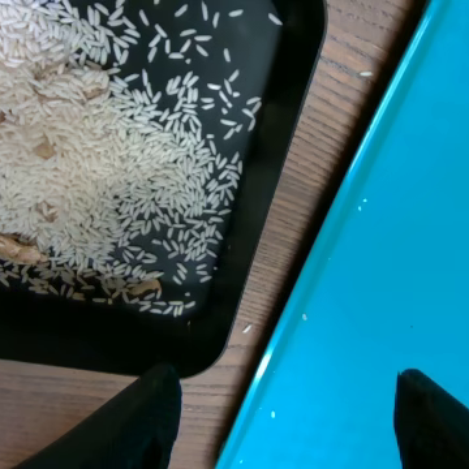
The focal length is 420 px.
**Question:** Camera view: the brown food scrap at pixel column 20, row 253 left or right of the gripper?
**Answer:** left

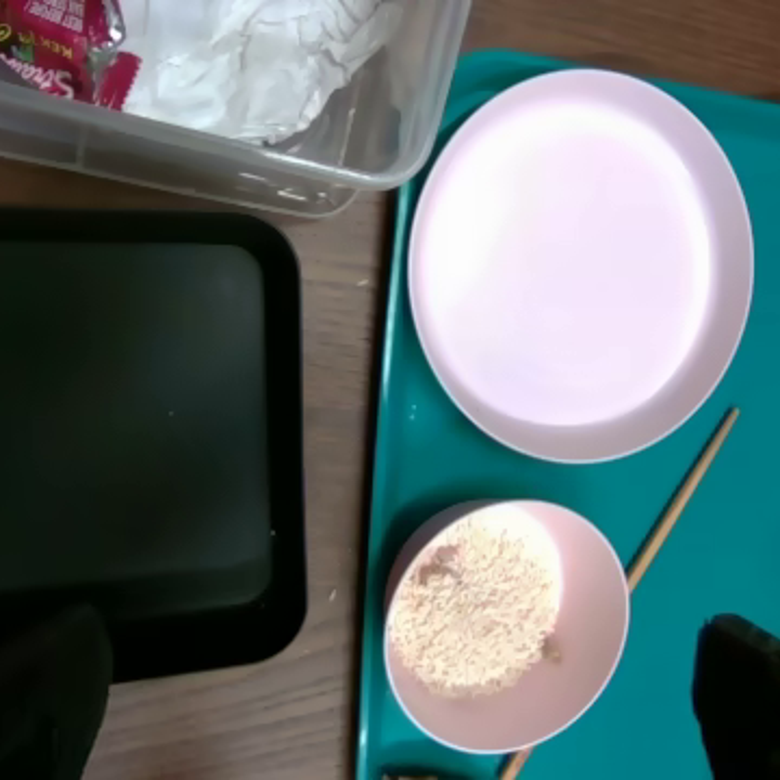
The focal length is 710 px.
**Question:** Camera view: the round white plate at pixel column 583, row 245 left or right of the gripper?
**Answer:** right

